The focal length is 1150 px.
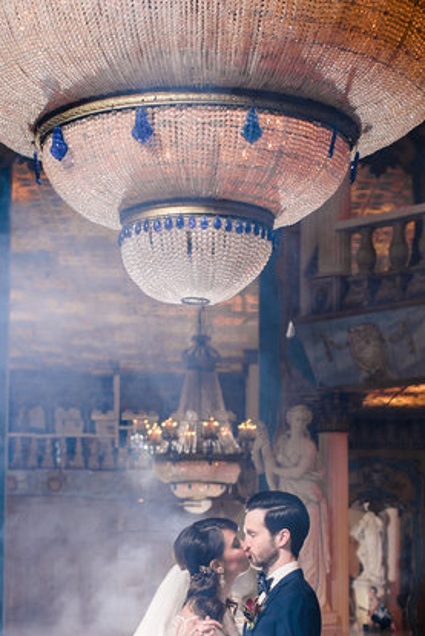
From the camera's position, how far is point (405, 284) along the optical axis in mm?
8805

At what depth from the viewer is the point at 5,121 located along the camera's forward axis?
10.6ft

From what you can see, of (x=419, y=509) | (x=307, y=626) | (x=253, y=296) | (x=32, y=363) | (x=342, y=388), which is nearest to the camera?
(x=307, y=626)

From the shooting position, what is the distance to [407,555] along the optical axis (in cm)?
1139

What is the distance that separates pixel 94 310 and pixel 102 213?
14010 millimetres

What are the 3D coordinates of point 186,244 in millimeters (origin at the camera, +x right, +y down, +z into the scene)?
(-71, -199, 3169)

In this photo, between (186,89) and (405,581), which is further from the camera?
(405,581)

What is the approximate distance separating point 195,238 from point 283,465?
6336 mm

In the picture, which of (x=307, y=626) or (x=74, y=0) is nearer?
(x=74, y=0)

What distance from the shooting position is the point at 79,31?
279 cm

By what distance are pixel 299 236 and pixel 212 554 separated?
661cm

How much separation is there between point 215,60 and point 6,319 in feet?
24.0

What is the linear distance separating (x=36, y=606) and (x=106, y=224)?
45.0 ft

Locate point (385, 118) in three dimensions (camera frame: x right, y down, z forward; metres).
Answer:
(0.48, -0.54, 3.23)

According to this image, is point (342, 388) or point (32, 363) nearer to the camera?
point (342, 388)

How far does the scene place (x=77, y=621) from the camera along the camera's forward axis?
1615cm

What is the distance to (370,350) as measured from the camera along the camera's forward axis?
9.16 m

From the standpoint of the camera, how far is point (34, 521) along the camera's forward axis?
53.3 feet

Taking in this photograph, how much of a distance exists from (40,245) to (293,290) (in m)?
5.40

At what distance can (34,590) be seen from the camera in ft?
53.6

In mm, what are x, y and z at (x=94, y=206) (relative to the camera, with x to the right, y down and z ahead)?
(-336, -315, 3308)

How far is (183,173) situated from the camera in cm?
304

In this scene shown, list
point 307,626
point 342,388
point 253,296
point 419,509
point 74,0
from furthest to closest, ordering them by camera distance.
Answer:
point 253,296, point 419,509, point 342,388, point 307,626, point 74,0
